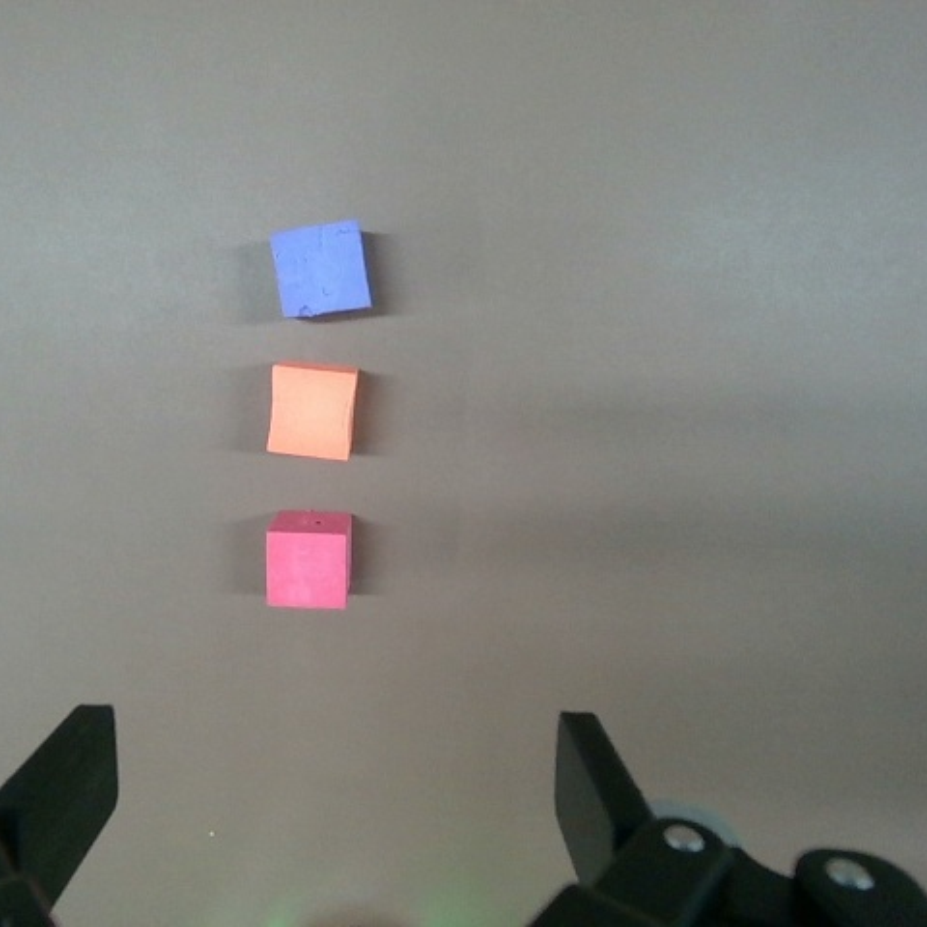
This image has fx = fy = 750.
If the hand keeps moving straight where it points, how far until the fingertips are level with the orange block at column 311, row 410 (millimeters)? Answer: 382 mm
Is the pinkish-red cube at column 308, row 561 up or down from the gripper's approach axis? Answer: Down
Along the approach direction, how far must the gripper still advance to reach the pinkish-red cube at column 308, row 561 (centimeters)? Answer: 39.2 cm
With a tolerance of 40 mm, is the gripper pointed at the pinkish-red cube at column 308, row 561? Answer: No
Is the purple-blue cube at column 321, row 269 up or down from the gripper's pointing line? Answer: Up
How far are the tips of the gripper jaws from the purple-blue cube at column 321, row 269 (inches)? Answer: 16.0 in
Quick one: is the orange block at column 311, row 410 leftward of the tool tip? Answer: Yes
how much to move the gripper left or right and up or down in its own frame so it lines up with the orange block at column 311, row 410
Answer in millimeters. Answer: 43 mm left, 73 mm up
